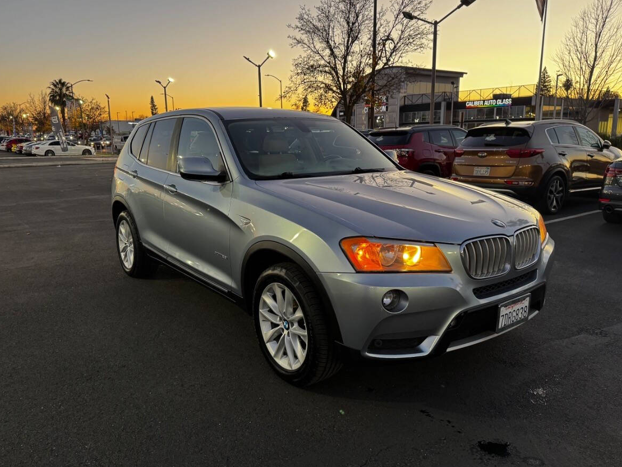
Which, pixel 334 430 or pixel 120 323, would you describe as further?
pixel 120 323

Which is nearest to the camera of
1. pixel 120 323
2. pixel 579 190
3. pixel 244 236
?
pixel 244 236

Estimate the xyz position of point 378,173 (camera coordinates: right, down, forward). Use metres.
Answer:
(0.57, -0.50, 4.08)

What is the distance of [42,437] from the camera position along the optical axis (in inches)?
101

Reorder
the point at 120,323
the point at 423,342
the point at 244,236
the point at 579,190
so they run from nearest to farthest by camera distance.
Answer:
the point at 423,342
the point at 244,236
the point at 120,323
the point at 579,190

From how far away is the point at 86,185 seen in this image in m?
15.9

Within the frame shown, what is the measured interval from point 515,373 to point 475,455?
0.98 m

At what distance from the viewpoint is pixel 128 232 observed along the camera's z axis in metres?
5.24

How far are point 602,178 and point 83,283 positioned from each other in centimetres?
985

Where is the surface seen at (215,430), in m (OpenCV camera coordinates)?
(-0.52, 1.07, 2.65)

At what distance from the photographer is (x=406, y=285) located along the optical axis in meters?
2.53

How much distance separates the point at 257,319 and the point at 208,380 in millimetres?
500

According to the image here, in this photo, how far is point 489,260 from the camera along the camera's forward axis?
280cm

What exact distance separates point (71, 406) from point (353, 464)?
5.57ft

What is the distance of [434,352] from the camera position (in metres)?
2.63

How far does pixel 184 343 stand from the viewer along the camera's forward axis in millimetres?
3738

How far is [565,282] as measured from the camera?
5.12 metres

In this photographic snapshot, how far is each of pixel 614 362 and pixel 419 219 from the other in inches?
73.1

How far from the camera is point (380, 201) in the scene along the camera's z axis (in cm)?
307

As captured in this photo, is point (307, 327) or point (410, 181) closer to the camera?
point (307, 327)

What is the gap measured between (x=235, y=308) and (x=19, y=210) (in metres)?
8.23

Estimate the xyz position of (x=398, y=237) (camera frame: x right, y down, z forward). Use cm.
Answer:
(47, 2, 262)
